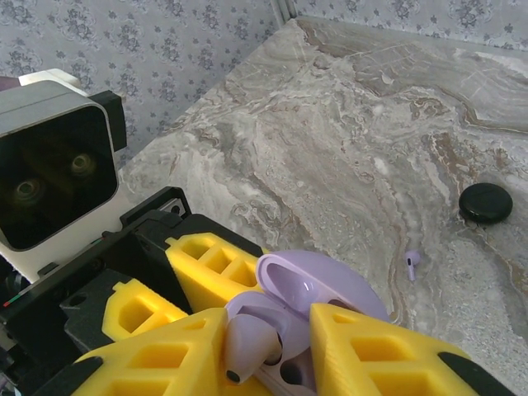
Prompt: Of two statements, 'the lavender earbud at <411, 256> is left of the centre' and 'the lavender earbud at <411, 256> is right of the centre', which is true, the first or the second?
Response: the second

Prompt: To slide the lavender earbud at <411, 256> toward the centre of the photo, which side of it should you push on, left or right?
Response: right

